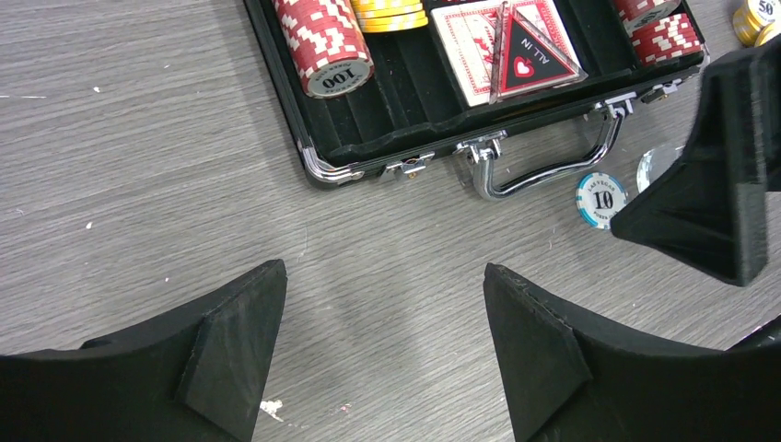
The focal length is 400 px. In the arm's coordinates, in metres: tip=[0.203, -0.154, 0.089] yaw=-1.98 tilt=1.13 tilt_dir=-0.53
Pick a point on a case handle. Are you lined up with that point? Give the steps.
Case handle: pixel (483, 151)
Spot straight below the gripper: (349, 287)
Error right in the image ≈ 0.067 m
Error up in the image ≈ 0.074 m
Image right, in the arm's axes = (cos(yaw), sin(yaw)) = (cos(-1.98), sin(-1.98)) = (-0.398, -0.917)
Image up, in the arm's axes = (-sin(yaw), cos(yaw)) = (0.917, -0.398)
Move = error right × image right + error up × image up = 0.067 × (-0.398, -0.917) + 0.074 × (0.917, -0.398) = (0.041, -0.091) m
New position = tip + move = (0.203, -0.154) + (0.041, -0.091) = (0.244, -0.245) m
Distance to move = √(0.041² + (-0.091)²) = 0.100 m
Lined up (within 0.02 m)? 0.100 ≥ 0.02, so no
